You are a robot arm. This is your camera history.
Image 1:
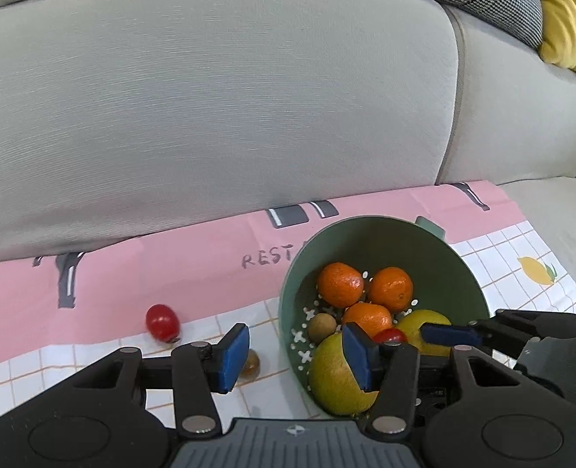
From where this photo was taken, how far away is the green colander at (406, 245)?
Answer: 30.4 centimetres
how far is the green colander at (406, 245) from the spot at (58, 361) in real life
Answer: 34.9 centimetres
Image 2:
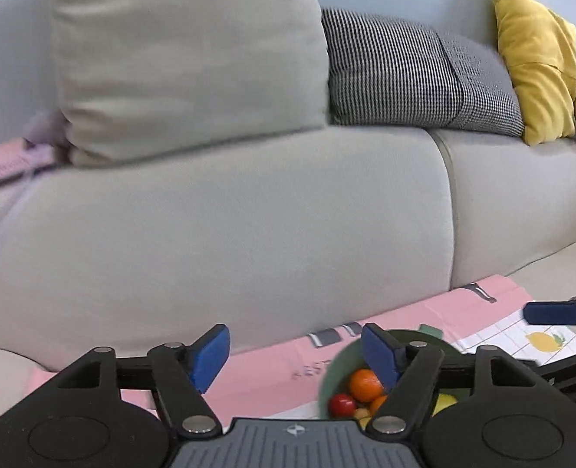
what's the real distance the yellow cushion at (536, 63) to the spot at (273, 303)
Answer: 79.7 centimetres
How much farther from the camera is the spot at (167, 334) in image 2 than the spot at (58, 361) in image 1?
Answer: 20.3 centimetres
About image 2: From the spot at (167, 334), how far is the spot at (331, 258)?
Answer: 26.5 centimetres
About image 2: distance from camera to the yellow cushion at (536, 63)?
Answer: 52.2 centimetres
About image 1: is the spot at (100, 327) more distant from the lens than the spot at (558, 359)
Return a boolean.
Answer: true
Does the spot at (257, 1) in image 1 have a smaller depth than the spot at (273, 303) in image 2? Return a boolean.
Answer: true
